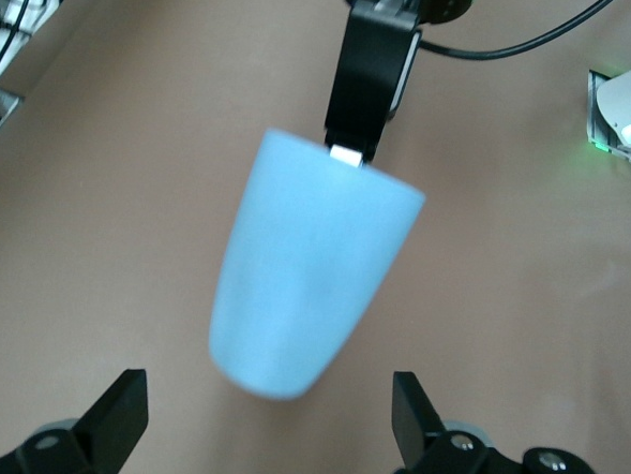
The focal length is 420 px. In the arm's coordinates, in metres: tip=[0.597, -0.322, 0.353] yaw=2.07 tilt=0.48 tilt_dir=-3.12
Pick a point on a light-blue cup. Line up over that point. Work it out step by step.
Light-blue cup: pixel (321, 227)
Spot straight below the gripper: (244, 374)
Error right in the image ≈ 0.035 m
Error up in the image ≈ 0.077 m
Image right, in the arm's axes = (cos(yaw), sin(yaw)) = (cos(2.07), sin(2.07)) = (-0.479, 0.878)
Image up, in the arm's axes = (-sin(yaw), cos(yaw)) = (-0.878, -0.479)
Move = error right × image right + error up × image up = 0.035 × (-0.479, 0.878) + 0.077 × (-0.878, -0.479) = (-0.084, -0.006) m
Target = tip + move = (0.597, -0.322) + (-0.084, -0.006) = (0.513, -0.328) m
Distance to move = √((-0.084)² + (-0.006)²) = 0.084 m
Already lined up (within 0.02 m)? 0.084 ≥ 0.02, so no
